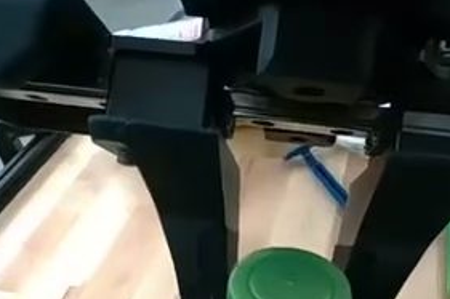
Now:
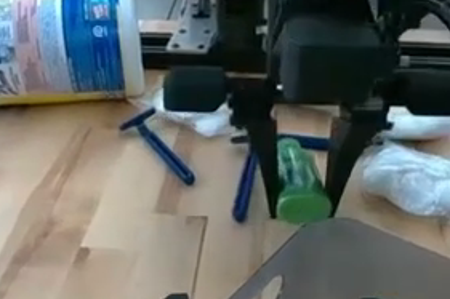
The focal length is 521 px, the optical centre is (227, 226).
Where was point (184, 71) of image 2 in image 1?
moved
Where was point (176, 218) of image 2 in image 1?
hidden
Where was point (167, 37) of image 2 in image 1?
hidden
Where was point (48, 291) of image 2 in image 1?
out of view
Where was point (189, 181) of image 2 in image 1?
hidden
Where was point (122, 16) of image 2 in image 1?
hidden
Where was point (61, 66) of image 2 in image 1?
hidden
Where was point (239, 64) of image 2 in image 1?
hidden
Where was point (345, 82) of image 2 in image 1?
moved
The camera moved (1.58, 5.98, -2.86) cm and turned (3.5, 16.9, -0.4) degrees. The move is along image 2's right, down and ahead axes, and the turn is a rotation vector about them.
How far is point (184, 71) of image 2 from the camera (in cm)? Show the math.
In image 1: it moved, so can't triangulate
Estimated depth ≈ 32.2 cm
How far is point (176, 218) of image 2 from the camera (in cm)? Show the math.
In image 1: hidden, so can't triangulate
Estimated depth ≈ 39.6 cm
